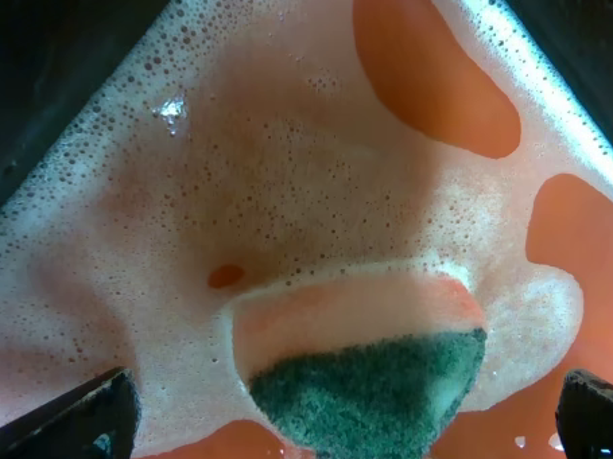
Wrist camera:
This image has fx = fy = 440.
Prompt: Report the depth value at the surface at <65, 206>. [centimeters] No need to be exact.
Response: The surface at <65, 206> sits about 9 centimeters away.

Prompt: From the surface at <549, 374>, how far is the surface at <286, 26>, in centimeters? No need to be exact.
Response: Estimated: 11 centimeters.

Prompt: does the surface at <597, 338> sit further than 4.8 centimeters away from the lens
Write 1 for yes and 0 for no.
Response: 1

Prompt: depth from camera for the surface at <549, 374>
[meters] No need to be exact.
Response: 0.12 meters, roughly.

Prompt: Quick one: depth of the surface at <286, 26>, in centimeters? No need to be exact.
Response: Roughly 8 centimeters.

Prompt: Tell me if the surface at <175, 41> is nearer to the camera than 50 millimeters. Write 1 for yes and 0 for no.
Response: 0

